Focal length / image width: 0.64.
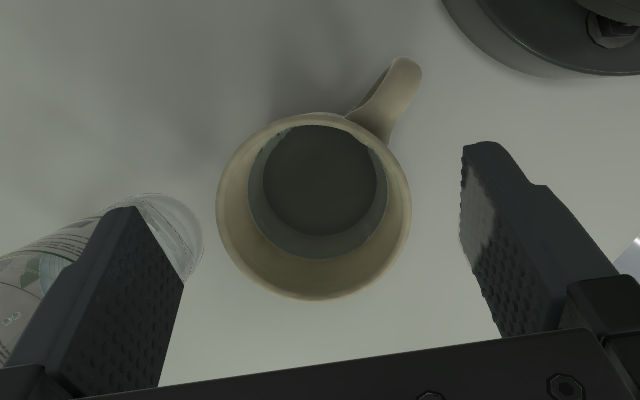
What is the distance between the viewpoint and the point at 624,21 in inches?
6.71

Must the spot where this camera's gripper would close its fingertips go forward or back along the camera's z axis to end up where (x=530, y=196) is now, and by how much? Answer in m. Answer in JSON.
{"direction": "back", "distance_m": 0.037}

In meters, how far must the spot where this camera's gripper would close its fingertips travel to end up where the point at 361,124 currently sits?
0.060

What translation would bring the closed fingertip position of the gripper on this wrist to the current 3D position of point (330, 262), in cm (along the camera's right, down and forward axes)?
(0.9, 2.4, 7.9)

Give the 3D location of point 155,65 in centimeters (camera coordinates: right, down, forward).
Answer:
(-9.9, -8.1, 25.1)

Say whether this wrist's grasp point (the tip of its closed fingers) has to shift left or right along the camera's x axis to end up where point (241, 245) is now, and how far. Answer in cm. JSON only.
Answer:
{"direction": "left", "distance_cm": 3.0}

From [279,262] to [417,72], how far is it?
10.6 cm

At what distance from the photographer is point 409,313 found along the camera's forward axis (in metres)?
0.282

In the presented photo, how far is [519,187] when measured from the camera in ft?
0.317

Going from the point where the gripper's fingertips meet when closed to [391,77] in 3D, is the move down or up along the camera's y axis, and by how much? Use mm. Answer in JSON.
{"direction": "up", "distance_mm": 57}

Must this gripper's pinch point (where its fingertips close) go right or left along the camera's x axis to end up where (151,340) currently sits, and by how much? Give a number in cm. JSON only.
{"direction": "left", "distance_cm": 4.4}

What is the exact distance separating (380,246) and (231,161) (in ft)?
0.251

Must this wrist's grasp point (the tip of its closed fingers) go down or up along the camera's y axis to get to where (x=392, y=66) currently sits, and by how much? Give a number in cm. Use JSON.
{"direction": "up", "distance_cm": 6.3}

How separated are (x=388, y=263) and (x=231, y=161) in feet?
0.249

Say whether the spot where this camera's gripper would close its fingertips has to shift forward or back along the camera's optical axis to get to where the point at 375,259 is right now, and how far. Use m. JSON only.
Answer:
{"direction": "forward", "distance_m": 0.054}

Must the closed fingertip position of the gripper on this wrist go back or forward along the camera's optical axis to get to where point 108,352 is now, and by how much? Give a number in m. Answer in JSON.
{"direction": "back", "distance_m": 0.033}

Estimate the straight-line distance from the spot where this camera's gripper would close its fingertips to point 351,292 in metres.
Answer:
0.058

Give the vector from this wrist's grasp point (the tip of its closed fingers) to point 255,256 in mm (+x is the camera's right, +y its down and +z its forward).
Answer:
(-25, 18, 58)

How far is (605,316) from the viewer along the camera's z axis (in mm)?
68

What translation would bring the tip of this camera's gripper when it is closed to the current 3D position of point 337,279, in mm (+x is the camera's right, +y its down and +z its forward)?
(12, 29, 59)
